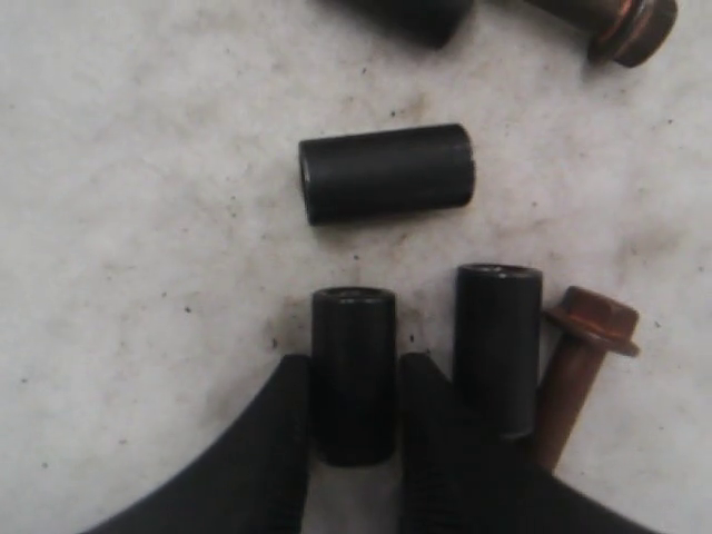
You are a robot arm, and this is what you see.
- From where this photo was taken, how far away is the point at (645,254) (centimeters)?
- 13.0 cm
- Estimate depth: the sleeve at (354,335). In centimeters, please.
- 10.7 cm
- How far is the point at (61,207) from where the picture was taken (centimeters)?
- 11.3 cm
